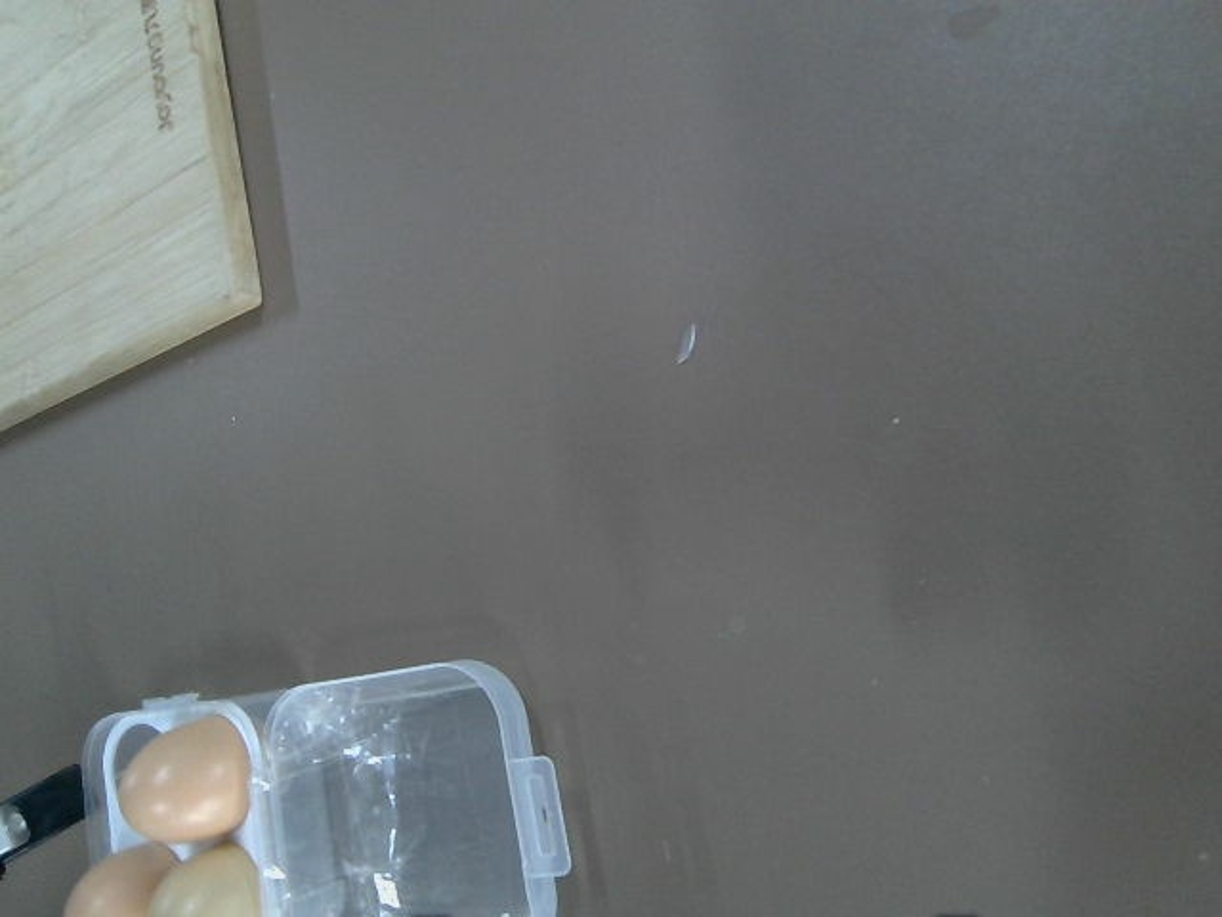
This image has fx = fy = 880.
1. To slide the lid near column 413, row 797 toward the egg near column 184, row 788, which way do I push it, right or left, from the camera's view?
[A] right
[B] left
[B]
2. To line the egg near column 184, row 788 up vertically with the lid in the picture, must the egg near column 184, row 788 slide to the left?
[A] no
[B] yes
[A]
